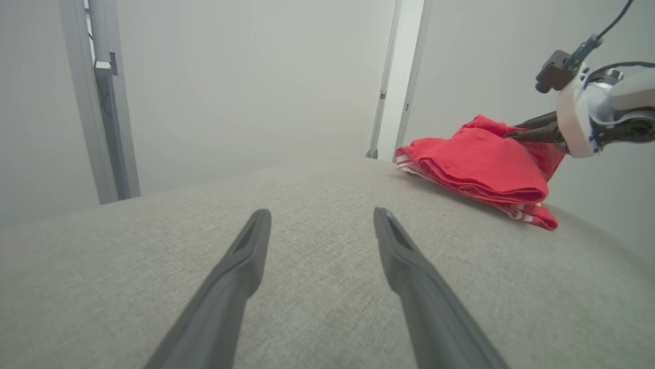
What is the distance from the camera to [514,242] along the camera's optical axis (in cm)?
21.5

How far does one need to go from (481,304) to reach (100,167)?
1.853ft

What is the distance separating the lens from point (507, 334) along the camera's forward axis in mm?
119

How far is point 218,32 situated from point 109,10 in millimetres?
179

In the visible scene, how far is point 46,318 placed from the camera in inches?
3.90

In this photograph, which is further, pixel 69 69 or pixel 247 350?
pixel 69 69

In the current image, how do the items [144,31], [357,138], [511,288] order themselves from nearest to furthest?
[511,288], [144,31], [357,138]

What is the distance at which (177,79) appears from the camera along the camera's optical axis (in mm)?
486

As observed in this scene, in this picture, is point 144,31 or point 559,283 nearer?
point 559,283

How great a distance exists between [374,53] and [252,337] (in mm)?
1016

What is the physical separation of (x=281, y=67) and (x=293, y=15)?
121 millimetres

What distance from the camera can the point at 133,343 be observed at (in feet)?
0.309

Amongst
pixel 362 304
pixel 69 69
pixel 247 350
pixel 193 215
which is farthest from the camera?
pixel 69 69

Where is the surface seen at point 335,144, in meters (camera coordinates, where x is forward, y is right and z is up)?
(0.947, 0.029, 0.145)

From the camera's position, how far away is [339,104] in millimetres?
890

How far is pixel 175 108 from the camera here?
19.66 inches

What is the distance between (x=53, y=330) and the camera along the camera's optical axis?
9.4 centimetres

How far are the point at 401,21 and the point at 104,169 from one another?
1041mm

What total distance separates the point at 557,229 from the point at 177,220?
14.08 inches

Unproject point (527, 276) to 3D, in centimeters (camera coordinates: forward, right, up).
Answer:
(16.8, 13.5, -6.2)

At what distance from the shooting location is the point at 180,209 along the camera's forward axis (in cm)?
20.0

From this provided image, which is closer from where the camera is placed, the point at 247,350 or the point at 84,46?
the point at 247,350

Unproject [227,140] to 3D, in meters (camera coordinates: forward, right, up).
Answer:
(0.606, -0.236, 0.104)
